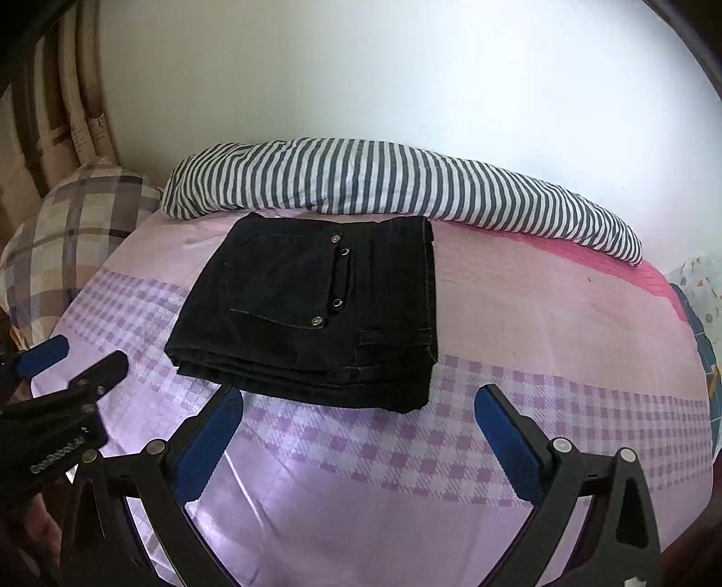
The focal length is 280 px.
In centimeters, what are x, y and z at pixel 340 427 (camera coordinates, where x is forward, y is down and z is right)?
(22.3, 10.3, -1.6)

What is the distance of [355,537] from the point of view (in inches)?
6.25

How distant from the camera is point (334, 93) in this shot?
17.00 inches

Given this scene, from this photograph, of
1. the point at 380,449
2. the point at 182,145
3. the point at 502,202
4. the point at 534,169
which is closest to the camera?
the point at 380,449

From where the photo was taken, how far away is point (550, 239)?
41.3cm

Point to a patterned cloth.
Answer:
(697, 316)

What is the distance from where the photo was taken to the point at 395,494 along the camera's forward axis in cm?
18.2

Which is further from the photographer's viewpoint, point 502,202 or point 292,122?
point 292,122

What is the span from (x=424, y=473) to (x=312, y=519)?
0.319 ft

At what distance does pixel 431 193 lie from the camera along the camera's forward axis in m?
0.378

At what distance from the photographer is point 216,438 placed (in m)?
0.079

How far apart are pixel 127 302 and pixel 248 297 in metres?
0.232

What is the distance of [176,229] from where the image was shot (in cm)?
42.3

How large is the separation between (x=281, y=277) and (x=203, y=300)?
0.088 meters

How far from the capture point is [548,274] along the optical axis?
34.9 cm

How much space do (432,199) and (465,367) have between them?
0.831ft

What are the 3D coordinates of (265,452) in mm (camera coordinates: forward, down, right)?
(204, 123, -80)

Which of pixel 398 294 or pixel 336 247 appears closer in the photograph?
pixel 398 294
